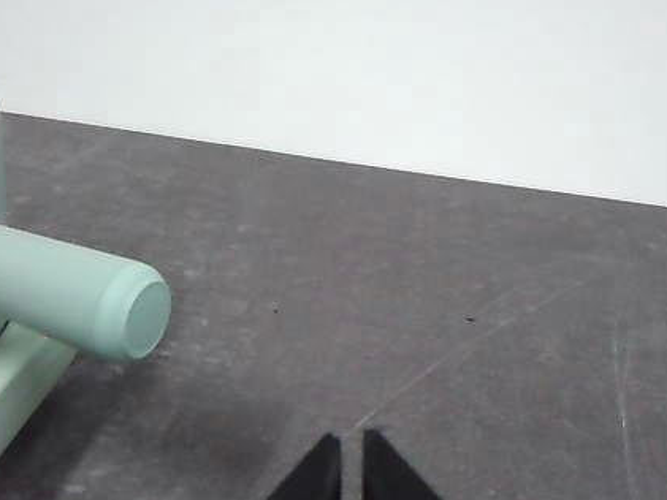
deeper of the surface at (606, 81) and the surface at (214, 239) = The surface at (606, 81).
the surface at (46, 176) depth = 60.7 centimetres.
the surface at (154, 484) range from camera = 30.4 centimetres.
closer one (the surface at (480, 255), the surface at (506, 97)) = The surface at (480, 255).
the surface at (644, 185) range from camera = 71.8 centimetres.
